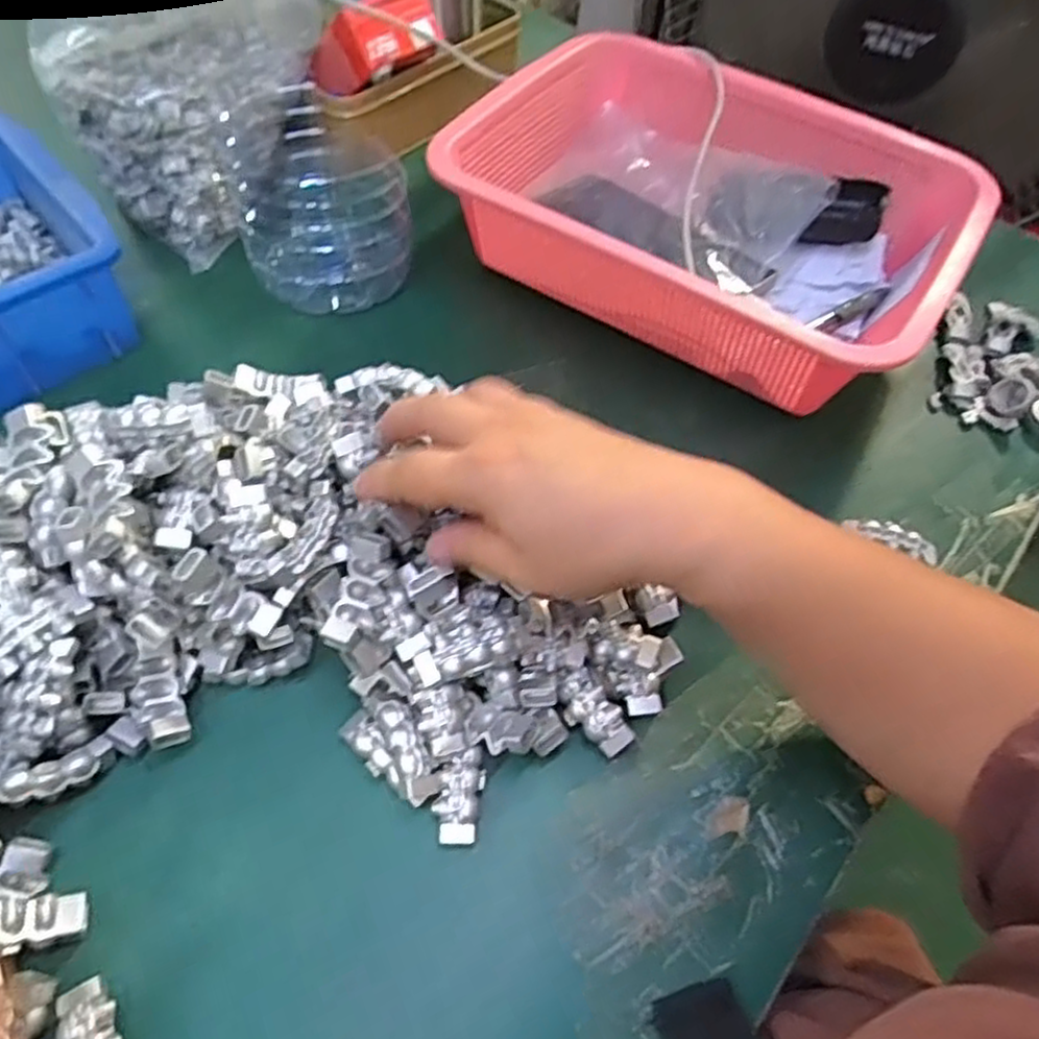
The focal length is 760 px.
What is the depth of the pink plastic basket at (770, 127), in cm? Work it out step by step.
Edge pixels: (461, 112), (931, 340)
Physical size ~ 33.4 cm
Apparent size = sqrt((931 - 461)**2 + (340 - 112)**2) = 522 px
Distance = focal length * physical size / apparent size = 760 * 33.4 / 522 = 48.6 cm
